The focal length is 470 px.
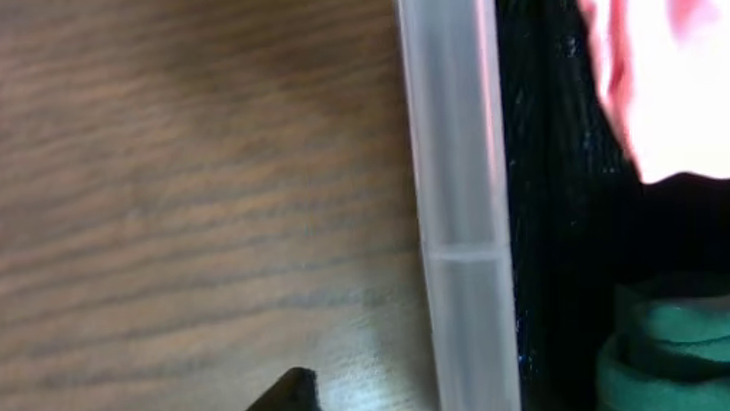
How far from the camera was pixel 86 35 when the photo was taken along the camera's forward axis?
0.17 metres

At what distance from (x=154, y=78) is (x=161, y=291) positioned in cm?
8.1

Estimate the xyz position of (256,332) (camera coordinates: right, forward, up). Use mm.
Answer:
(-44, 194, -53)

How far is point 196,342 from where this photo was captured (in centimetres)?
19.3

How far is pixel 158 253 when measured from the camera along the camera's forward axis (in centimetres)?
18.6

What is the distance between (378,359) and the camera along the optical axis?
0.658ft

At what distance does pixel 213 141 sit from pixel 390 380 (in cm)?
12.4

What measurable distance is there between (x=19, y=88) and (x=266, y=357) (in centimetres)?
13.4

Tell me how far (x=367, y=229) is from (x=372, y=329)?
0.145 ft

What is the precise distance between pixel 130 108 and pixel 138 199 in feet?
0.11

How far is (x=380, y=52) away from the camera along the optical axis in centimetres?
18.1

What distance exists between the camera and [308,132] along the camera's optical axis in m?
0.18

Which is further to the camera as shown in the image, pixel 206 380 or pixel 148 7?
pixel 206 380

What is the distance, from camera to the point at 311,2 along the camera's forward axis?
0.579 feet

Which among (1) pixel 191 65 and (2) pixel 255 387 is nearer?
(1) pixel 191 65

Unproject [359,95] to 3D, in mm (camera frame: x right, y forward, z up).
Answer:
(-2, 183, 42)

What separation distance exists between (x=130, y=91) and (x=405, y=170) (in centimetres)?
10.6

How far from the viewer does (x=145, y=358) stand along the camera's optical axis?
192 millimetres

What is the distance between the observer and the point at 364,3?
0.584 feet

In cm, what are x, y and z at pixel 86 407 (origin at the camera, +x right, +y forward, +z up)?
(-11.3, 19.4, -8.3)
